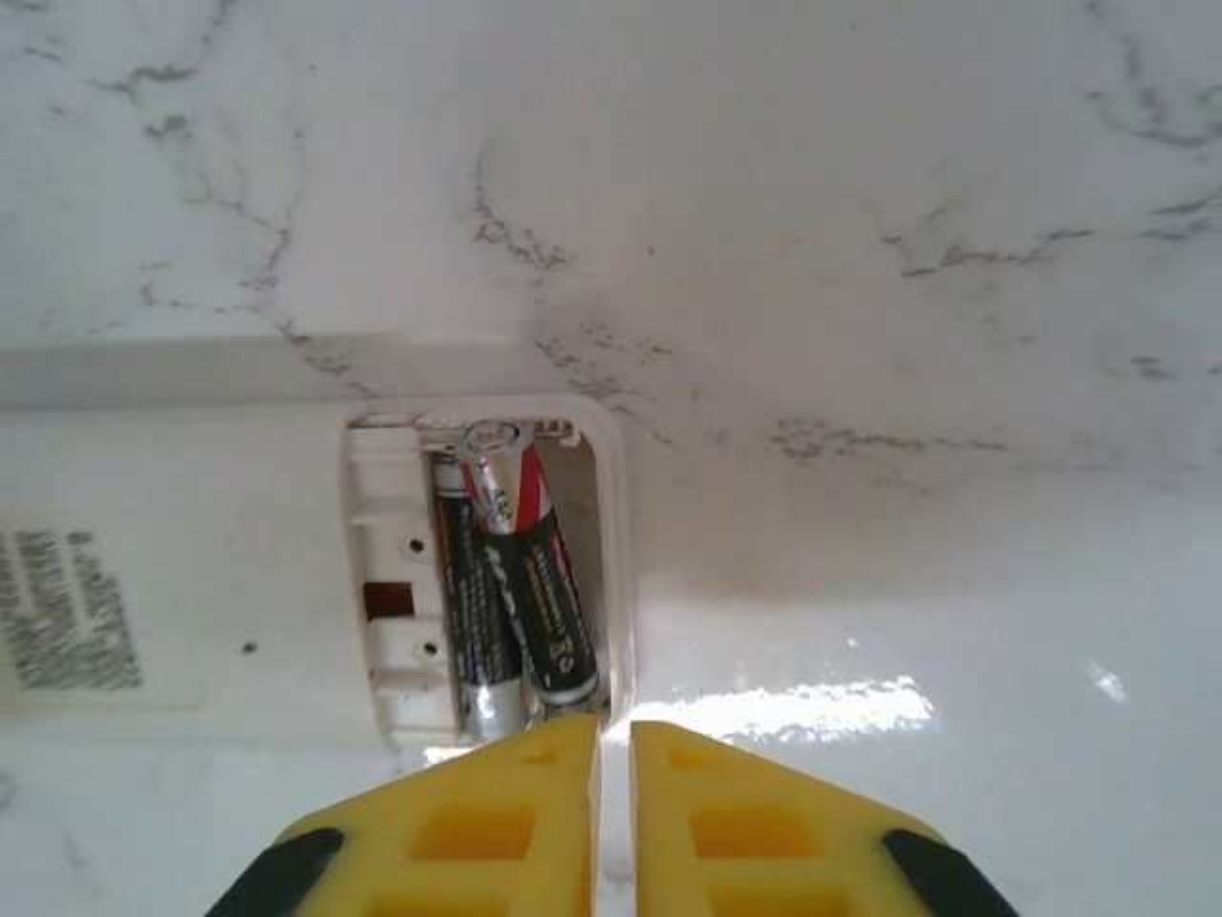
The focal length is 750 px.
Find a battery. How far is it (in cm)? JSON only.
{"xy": [499, 457], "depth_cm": 9.3}
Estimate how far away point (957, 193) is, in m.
0.094
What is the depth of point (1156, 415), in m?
0.097
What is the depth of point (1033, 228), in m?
0.094
